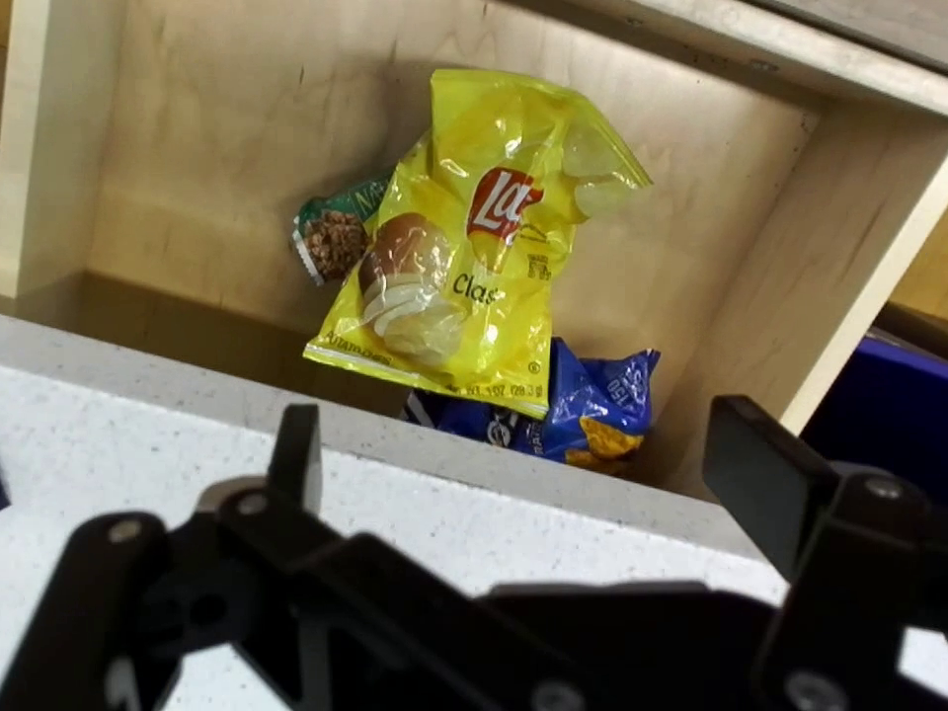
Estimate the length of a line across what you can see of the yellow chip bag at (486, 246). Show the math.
True size ≈ 15.3 cm
Edges: (421, 389), (560, 86)
Apparent size = √((560 − 421)² + (389 − 86)²) = 333 px
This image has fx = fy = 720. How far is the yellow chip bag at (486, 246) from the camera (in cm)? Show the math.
Distance from the camera = focal length × true size ÷ apparent size = 720 × 15.3 ÷ 333 = 33.1 cm
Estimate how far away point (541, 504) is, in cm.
28.2
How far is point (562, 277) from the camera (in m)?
0.400
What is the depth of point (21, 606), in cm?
29.6
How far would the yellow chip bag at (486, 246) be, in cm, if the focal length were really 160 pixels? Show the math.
Distance from the camera = focal length × true size ÷ apparent size = 160 × 15.3 ÷ 333 = 7.4 cm
